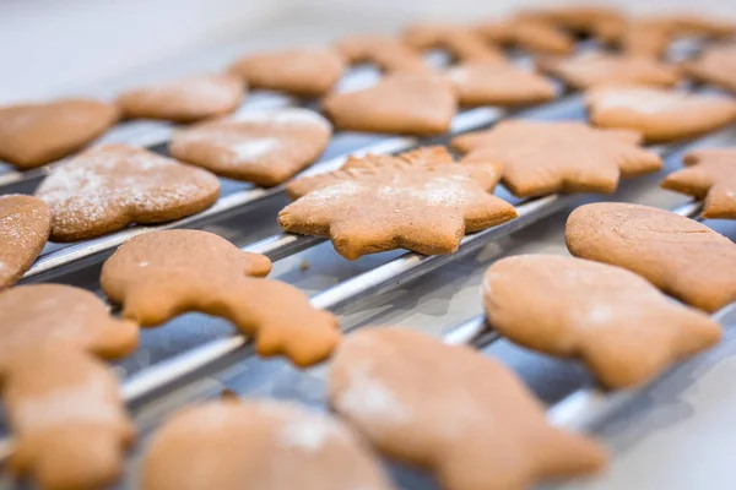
The object referred to as the golden brown cookie located at (396,203) is roughly 6.6 centimeters long.
